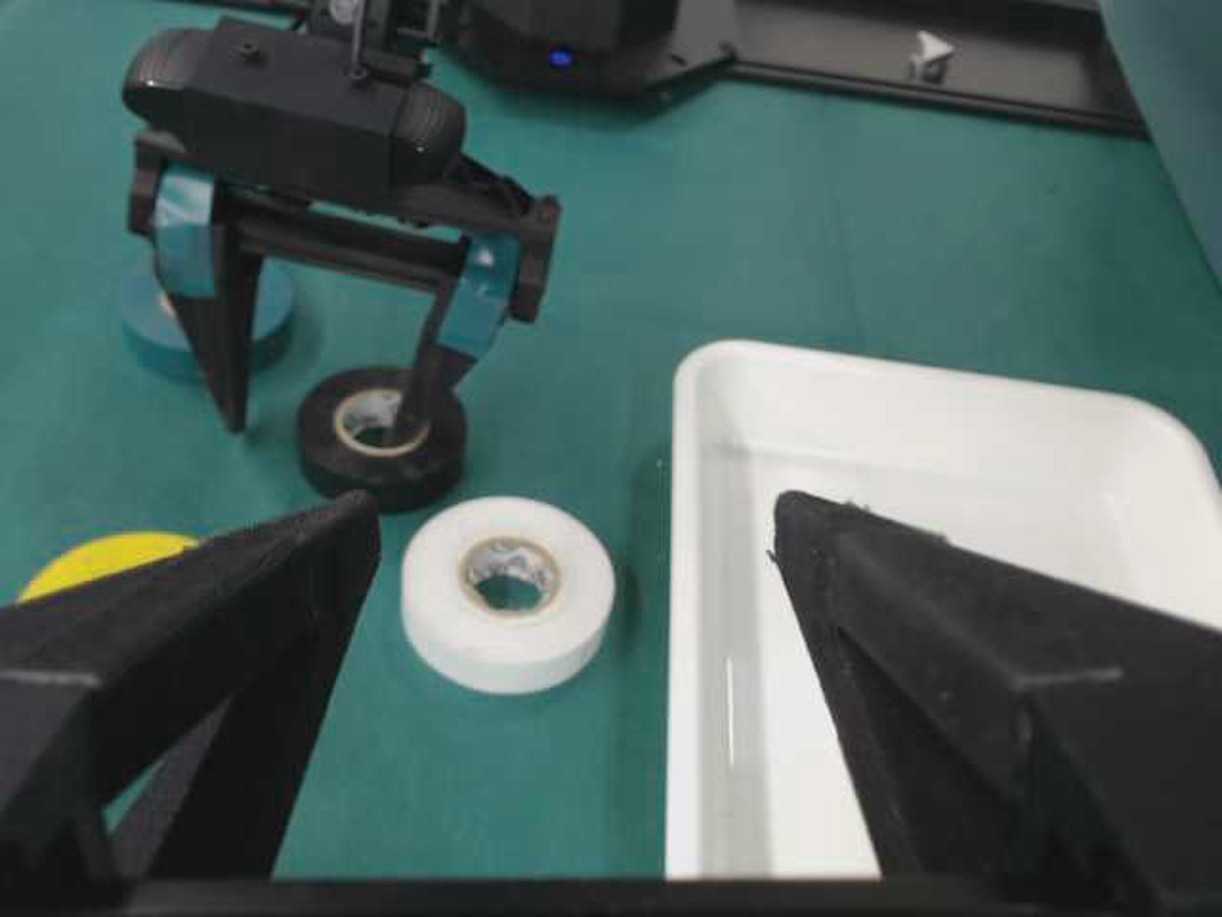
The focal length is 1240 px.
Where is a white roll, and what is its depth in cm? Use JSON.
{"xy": [499, 650], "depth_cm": 42.0}
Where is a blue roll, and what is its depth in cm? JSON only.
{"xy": [155, 335], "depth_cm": 50.3}
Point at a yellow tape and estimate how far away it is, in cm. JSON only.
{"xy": [100, 558], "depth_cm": 42.2}
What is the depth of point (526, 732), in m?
0.419
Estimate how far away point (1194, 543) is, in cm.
49.5
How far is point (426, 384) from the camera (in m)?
0.450
